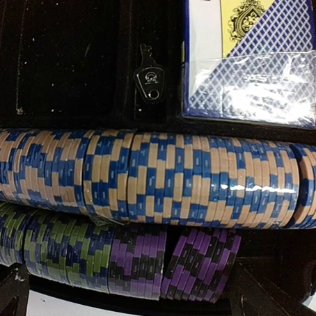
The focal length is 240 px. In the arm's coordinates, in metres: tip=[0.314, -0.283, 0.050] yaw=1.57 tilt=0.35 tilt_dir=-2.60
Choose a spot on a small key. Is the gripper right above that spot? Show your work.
Small key: at (149, 79)
Spot straight below the gripper: (129, 279)
Gap right in the image: about 0.003 m
Gap up in the image: about 0.088 m
Image right, in the arm's axes = (cos(yaw), sin(yaw)) = (cos(1.57), sin(1.57)) = (0.001, 1.000)
Image up, in the arm's axes = (-sin(yaw), cos(yaw)) = (-1.000, 0.001)
Move = gap right * image right + gap up * image up = 0.003 * (0.001, 1.000) + 0.088 * (-1.000, 0.001) = (-0.088, 0.003) m
New position = tip + move = (0.314, -0.283) + (-0.088, 0.003) = (0.226, -0.280) m
Length of the move = sqrt((-0.088)^2 + 0.003^2) = 0.088 m
Lined up (within 0.02 m)? 0.088 >= 0.02, so no
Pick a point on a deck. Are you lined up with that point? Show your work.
Deck: at (252, 61)
Spot straight below the gripper: (129, 279)
Gap right in the image: about 0.051 m
Gap up in the image: about 0.094 m
Image right, in the arm's axes = (cos(yaw), sin(yaw)) = (cos(1.57), sin(1.57)) = (0.001, 1.000)
Image up, in the arm's axes = (-sin(yaw), cos(yaw)) = (-1.000, 0.001)
Move = gap right * image right + gap up * image up = 0.051 * (0.001, 1.000) + 0.094 * (-1.000, 0.001) = (-0.094, 0.051) m
New position = tip + move = (0.314, -0.283) + (-0.094, 0.051) = (0.220, -0.232) m
Length of the move = sqrt((-0.094)^2 + 0.051^2) = 0.107 m
Lined up (within 0.02 m)? 0.107 >= 0.02, so no
